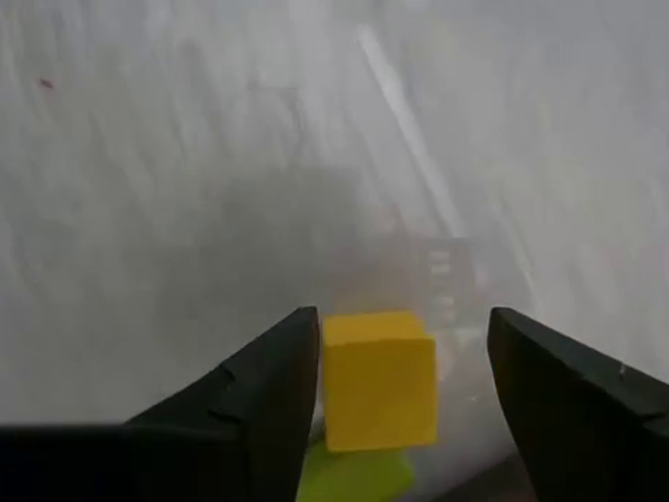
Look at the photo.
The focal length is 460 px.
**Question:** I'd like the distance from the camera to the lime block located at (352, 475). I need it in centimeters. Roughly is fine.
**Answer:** 14cm.

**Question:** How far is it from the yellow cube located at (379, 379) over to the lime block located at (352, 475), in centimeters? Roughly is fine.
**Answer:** 4cm.

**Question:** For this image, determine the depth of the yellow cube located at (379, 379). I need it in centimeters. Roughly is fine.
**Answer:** 12cm.

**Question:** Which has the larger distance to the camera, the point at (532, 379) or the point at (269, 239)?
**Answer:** The point at (269, 239).

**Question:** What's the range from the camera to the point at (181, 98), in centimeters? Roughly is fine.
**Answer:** 14cm.

